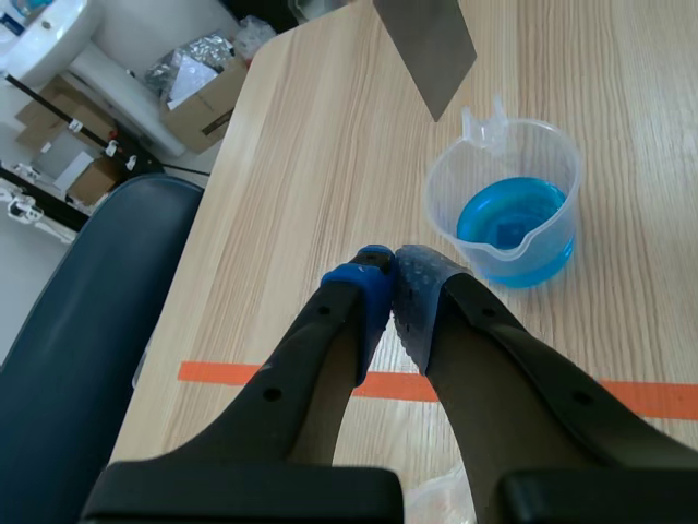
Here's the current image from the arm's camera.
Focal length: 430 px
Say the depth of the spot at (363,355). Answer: 114 mm.
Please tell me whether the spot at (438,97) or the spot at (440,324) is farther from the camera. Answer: The spot at (438,97).
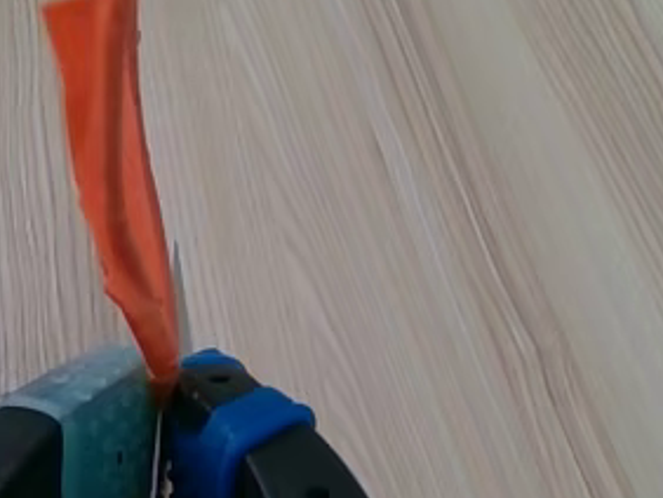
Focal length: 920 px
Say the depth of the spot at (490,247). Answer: 480 mm.
